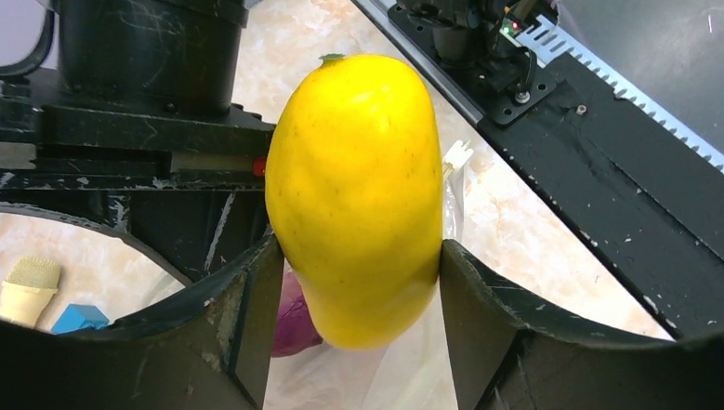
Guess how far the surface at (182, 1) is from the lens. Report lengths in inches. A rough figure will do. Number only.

5

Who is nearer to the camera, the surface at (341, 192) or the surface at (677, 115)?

surface at (341, 192)

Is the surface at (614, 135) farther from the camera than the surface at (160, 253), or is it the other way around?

surface at (614, 135)

